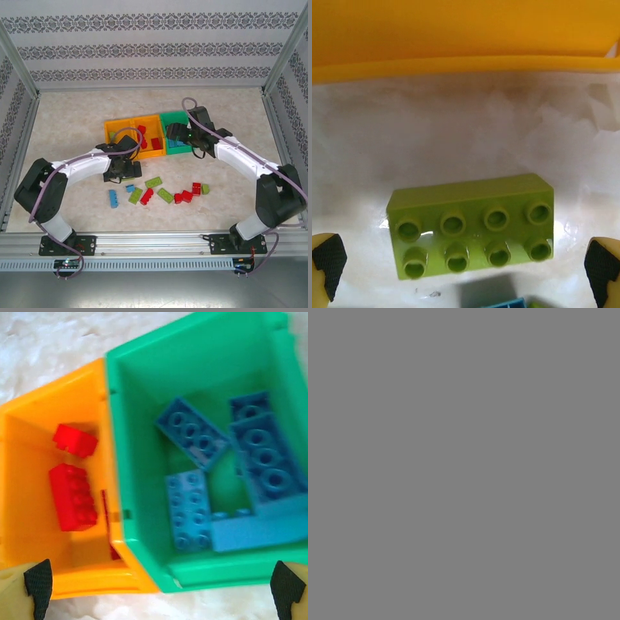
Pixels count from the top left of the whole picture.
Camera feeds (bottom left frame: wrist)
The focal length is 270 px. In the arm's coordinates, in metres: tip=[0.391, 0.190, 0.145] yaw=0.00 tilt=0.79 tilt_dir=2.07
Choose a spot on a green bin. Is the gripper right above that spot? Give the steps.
Green bin: at (213, 352)
Spot straight below the gripper: (219, 557)
Gap right in the image ≈ 0.005 m, after correcting for the viewing angle (in raw pixels, the point is left of the landing spot)
Gap up in the image ≈ 0.149 m
Image right, in the arm's axes = (cos(yaw), sin(yaw)) = (cos(0.00), sin(0.00)) = (1.000, 0.000)
Image up, in the arm's axes = (-sin(yaw), cos(yaw)) = (0.000, 1.000)
Move = gap right × image right + gap up × image up = 0.005 × (1.000, 0.000) + 0.149 × (0.000, 1.000) = (0.005, 0.149) m
New position = tip + move = (0.391, 0.190) + (0.005, 0.149) = (0.396, 0.339) m
Length of the move = √(0.005² + 0.149²) = 0.149 m
Lined up (within 0.02 m)? 0.149 ≥ 0.02, so no
